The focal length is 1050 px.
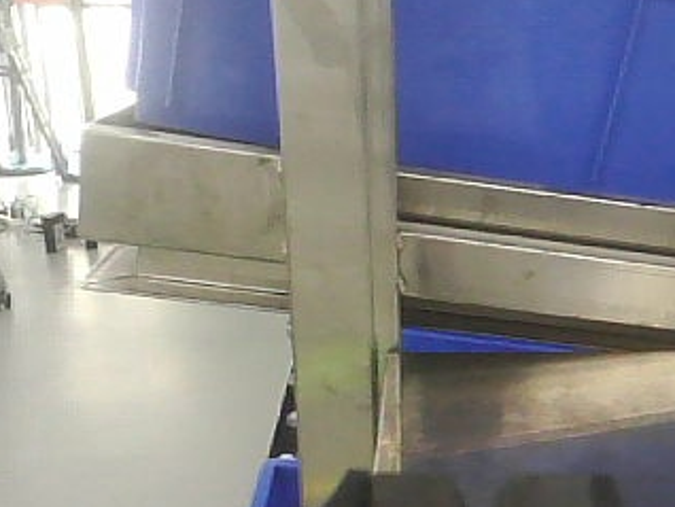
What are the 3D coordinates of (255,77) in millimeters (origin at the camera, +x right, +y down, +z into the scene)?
(-50, -109, 670)

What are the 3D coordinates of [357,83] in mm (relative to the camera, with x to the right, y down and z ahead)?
(11, -92, 575)

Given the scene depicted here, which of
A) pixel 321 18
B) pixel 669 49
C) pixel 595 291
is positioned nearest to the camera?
pixel 321 18

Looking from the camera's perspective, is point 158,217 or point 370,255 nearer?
point 370,255

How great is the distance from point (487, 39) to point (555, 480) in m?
0.605

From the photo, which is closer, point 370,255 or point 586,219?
point 370,255

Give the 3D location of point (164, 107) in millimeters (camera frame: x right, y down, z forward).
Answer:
(-107, -91, 678)

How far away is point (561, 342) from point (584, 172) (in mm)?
146

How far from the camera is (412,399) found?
0.533 meters

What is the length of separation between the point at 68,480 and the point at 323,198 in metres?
1.559

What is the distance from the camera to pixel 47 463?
6.807 ft

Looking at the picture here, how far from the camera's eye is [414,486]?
107mm

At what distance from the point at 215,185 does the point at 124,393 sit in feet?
5.996

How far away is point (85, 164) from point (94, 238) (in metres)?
0.045

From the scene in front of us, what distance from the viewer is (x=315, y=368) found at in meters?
0.611

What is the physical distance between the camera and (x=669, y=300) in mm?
615

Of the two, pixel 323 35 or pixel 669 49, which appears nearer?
pixel 323 35

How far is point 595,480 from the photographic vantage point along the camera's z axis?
0.109m

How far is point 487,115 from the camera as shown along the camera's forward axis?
27.56 inches

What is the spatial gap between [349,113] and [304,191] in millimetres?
50

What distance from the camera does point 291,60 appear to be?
0.574 metres

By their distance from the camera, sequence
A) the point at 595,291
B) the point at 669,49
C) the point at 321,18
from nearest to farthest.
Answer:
the point at 321,18 → the point at 595,291 → the point at 669,49

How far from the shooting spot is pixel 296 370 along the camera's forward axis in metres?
0.610
